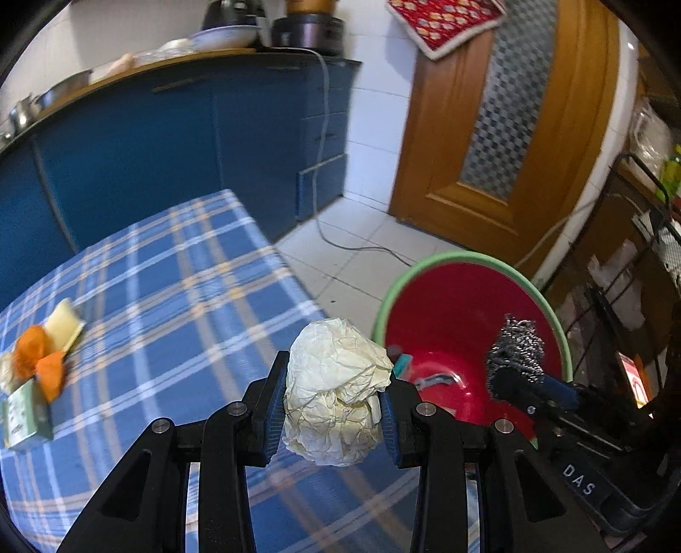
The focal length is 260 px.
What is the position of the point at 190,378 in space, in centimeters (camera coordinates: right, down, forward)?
(-10.8, 6.6, 16.8)

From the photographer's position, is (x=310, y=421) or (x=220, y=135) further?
(x=220, y=135)

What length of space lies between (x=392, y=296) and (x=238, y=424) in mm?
226

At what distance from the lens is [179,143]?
0.498 meters

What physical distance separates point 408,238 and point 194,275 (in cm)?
114.9

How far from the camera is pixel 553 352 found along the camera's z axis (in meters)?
0.236

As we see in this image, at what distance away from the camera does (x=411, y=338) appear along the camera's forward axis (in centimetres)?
41.6

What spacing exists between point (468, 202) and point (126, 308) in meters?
1.250

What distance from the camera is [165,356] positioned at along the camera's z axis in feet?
0.582

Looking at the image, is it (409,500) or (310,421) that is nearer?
(310,421)

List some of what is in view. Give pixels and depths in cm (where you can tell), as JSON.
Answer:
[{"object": "wooden door", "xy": [502, 128], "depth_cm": 74.8}, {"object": "scourer", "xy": [517, 347], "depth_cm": 13.7}, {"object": "green packet", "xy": [26, 411]}, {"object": "blue checked tablecloth", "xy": [170, 298], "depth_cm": 21.6}, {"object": "bucket", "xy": [451, 315], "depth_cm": 37.3}]

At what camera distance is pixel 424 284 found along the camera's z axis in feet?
1.028

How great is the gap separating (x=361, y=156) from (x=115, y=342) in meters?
1.333

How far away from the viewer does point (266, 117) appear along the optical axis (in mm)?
697

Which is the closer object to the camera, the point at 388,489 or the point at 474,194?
the point at 388,489

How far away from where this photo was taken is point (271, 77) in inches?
23.77

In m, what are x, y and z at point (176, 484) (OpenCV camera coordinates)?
(-0.044, 0.054, 0.048)

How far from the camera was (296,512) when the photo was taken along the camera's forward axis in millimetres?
115
